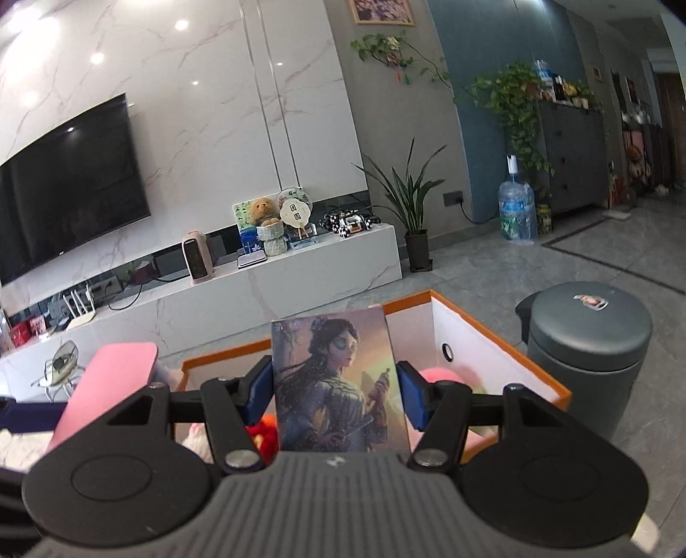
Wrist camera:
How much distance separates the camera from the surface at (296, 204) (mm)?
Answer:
1664 millimetres.
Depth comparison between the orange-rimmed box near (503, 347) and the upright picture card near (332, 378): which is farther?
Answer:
I'd go with the orange-rimmed box.
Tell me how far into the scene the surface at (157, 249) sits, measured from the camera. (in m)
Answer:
Estimated at 1.581 metres.
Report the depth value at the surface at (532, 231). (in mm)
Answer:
Roughly 1863 millimetres from the viewpoint.
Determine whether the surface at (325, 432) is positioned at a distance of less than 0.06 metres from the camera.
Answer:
no
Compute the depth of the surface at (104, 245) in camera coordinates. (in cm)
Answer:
Around 145.8 centimetres.
